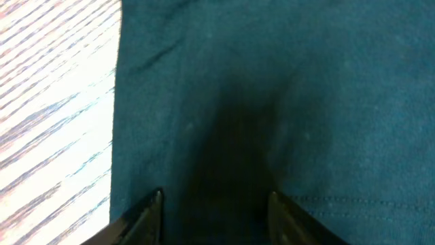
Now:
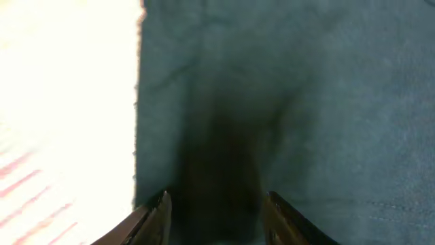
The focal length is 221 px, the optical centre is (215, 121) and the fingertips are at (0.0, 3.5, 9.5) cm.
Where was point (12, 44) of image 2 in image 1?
out of view
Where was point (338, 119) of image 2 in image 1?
[343, 105]
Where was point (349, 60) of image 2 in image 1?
[356, 37]
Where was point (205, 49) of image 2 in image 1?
[192, 27]
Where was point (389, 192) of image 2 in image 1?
[400, 190]
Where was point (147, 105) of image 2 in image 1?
[127, 88]
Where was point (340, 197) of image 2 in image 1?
[346, 195]
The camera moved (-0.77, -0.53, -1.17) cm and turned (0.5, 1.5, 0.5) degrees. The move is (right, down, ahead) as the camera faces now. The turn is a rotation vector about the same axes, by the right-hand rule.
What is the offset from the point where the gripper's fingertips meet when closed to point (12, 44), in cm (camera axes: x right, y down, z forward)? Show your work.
Match in image 1: out of view, so can't triangulate
Depth: about 10.5 cm
Right of the camera = (x - centre x) * depth / focal length = (12 - 215) * 10.5 / 221 = -9.6 cm
Down from the camera = (y - centre y) * depth / focal length = (44 - 121) * 10.5 / 221 = -3.7 cm
From the fingertips = (right, down, depth) - fingertips = (-9.6, -3.7, 10.5) - (0.0, 3.5, 9.5) = (-9.6, -7.2, 1.0) cm
Would closing now pinch that exact spot? no
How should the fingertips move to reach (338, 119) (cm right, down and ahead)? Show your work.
Match in image 1: (343, 105)
Lens distortion: small
With the camera's turn undone = (343, 105) rotated by (-0.5, -1.5, -0.5) degrees = (335, 106)
Disparity in y = 106 - 119 = -13 px
Pixels from centre = 106 - 121 = -15 px
Depth = (focal length * move down - pixels from centre * move ahead) / disparity = (221 * (-0.53) - (-15) * (-1.17)) / (-13) = (-117.13 - 17.55) / (-13) = -134.68 / (-13) = 10.4 cm
Right of the camera = (x - centre x) * depth / focal length = (338 - 215) * 10.4 / 221 = 5.8 cm
Down from the camera = (y - centre y) * depth / focal length = (119 - 121) * 10.4 / 221 = -0.1 cm
From the fingertips = (right, down, depth) - fingertips = (5.8, -0.1, 10.4) - (0.0, 3.5, 9.5) = (5.8, -3.6, 0.9) cm
Would closing now pinch that exact spot? no
